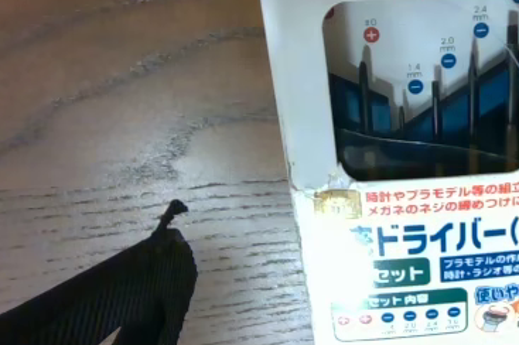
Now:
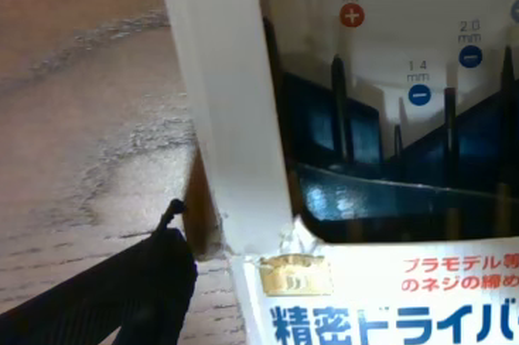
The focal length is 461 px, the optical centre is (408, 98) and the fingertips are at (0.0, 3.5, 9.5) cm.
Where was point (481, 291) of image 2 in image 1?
[458, 213]
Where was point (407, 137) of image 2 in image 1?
[408, 114]
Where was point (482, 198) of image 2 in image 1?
[458, 150]
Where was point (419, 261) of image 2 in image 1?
[417, 191]
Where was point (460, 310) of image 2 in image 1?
[445, 226]
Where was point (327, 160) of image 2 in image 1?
[357, 128]
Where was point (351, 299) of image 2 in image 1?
[373, 220]
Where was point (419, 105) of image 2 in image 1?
[415, 93]
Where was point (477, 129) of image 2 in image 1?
[453, 107]
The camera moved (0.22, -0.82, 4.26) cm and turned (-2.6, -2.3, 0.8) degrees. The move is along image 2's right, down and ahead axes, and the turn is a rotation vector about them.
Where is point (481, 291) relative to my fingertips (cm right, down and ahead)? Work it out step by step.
Match in image 1: (458, 213)
Lens distortion: small
With the camera's turn undone = (458, 213) rotated by (2.6, 2.3, -0.8) degrees = (478, 191)
Disparity in y = 191 - 291 = -100 px
Pixels from centre = 191 - 98 = 93 px
Depth = (focal length × move down - pixels from centre × move ahead) / disparity = (461 × (-0.82) - 93 × 4.26) / (-100) = (-378.02 - 396.18) / (-100) = -774.2 / (-100) = 7.7 cm
Right of the camera = (x - centre x) × depth / focal length = (481 - 408) × 7.7 / 461 = 1.2 cm
Down from the camera = (y - centre y) × depth / focal length = (291 - 98) × 7.7 / 461 = 3.2 cm
Offset = (right, down, depth) - fingertips = (1.2, 3.2, 7.7) - (0.0, 3.5, 9.5) = (1.2, -0.3, -1.8) cm
Between the fingers? yes
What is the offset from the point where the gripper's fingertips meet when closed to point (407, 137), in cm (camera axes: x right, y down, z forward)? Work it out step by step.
Match in image 1: (408, 114)
Lens distortion: small
With the camera's turn undone = (408, 114) rotated by (2.6, 2.3, -0.8) degrees = (427, 93)
Disparity in y = 93 - 137 = -44 px
Pixels from centre = 93 - 98 = -5 px
Depth = (focal length × move down - pixels from centre × move ahead) / disparity = (461 × (-0.82) - (-5) × 4.26) / (-44) = (-378.02 - (-21.3)) / (-44) = -356.72 / (-44) = 8.1 cm
Right of the camera = (x - centre x) × depth / focal length = (407 - 408) × 8.1 / 461 = 0.0 cm
Down from the camera = (y - centre y) × depth / focal length = (137 - 98) × 8.1 / 461 = 0.7 cm
Offset = (right, down, depth) - fingertips = (0.0, 0.7, 8.1) - (0.0, 3.5, 9.5) = (0.0, -2.8, -1.4) cm
Between the fingers? no
